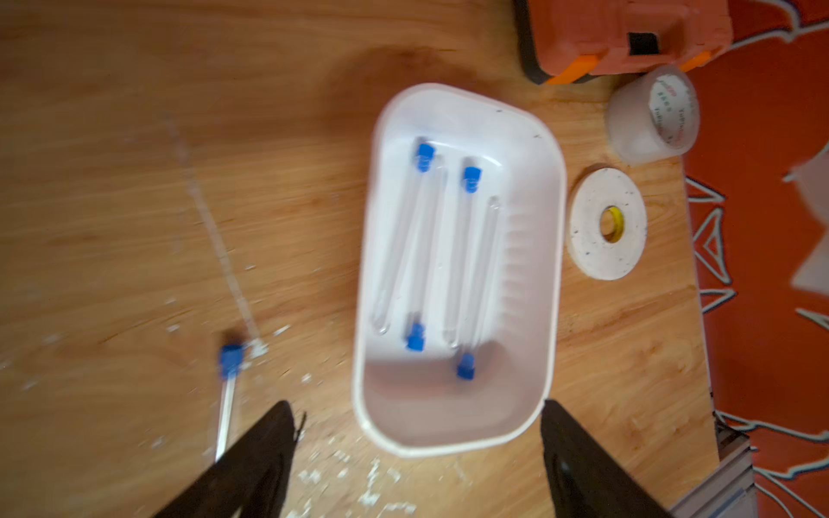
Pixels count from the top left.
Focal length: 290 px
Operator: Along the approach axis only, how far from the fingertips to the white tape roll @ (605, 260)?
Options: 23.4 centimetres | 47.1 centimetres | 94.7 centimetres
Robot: 23.4 centimetres
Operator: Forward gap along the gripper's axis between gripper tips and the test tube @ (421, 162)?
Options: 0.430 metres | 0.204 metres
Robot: 0.204 metres
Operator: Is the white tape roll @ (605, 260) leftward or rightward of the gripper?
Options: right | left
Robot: right
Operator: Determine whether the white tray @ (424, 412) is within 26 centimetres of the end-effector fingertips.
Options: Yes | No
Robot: Yes
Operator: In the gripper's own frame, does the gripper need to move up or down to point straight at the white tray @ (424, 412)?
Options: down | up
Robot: down
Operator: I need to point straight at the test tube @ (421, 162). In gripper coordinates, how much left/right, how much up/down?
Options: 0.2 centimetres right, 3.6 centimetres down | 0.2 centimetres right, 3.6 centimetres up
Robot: 0.2 centimetres right, 3.6 centimetres up
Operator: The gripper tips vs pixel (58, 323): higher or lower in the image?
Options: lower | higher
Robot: lower
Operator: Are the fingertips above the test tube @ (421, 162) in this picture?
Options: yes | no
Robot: no
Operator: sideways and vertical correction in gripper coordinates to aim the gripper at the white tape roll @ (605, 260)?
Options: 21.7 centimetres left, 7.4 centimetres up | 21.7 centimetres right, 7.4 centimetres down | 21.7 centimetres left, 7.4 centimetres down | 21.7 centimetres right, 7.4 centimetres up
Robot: 21.7 centimetres right, 7.4 centimetres down
